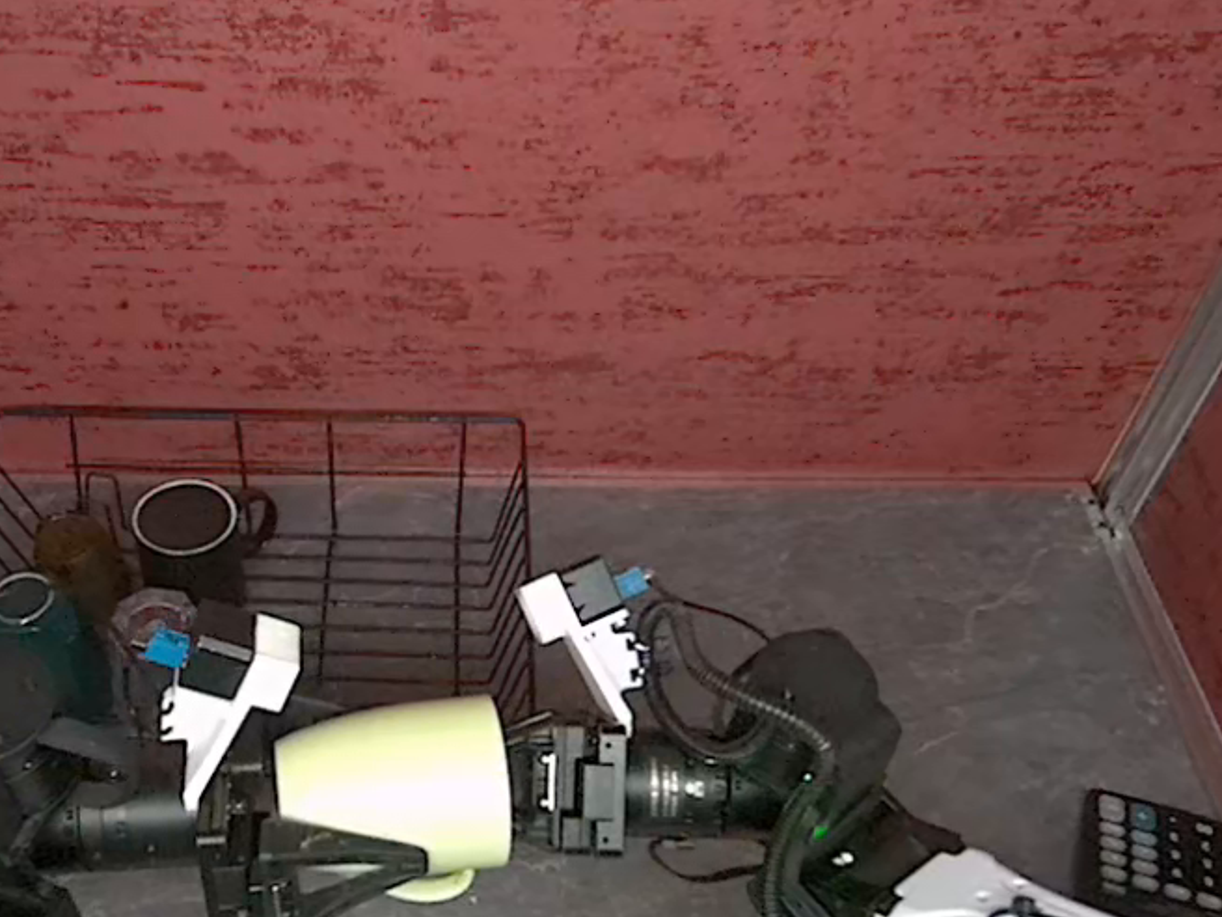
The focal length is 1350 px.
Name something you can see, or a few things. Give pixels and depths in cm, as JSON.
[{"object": "black mug", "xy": [194, 533], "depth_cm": 104.3}, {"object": "teal mug white inside", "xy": [27, 617], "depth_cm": 95.7}, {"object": "black calculator", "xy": [1198, 873], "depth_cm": 97.3}]
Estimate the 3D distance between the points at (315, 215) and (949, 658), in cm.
63.3
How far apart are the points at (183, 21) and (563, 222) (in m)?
0.319
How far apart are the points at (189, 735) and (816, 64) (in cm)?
68.0
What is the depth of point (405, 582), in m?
1.162
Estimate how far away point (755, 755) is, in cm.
63.7
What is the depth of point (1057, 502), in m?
1.240
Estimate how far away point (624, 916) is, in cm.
97.2
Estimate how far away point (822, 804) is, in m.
0.618
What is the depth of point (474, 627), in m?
1.133
